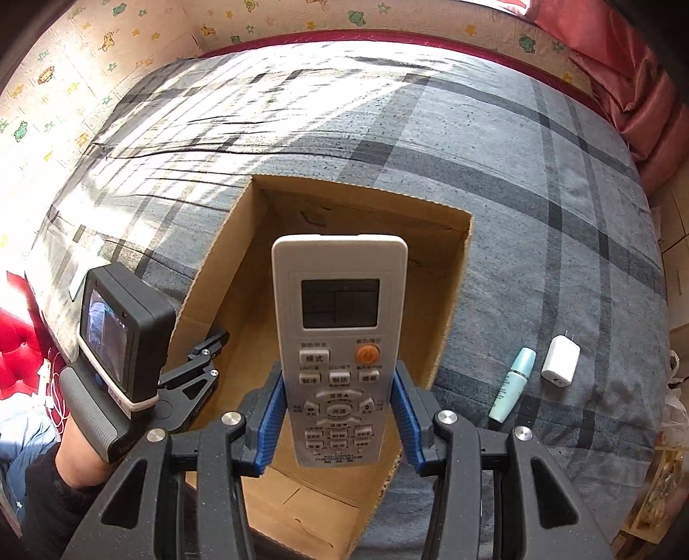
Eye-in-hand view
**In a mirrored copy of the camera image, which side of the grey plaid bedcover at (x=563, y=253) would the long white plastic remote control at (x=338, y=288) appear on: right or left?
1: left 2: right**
2

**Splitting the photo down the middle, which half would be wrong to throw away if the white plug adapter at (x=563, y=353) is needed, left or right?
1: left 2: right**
2

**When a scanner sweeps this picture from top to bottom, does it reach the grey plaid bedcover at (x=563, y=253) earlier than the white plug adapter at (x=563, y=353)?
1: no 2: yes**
2

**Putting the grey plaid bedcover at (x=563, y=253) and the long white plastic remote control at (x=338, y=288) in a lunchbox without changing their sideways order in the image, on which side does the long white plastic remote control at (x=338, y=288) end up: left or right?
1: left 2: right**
1

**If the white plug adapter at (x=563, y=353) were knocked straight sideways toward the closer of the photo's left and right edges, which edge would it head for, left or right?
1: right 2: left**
1

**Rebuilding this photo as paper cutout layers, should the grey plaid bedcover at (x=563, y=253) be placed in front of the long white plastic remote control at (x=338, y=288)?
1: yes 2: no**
2

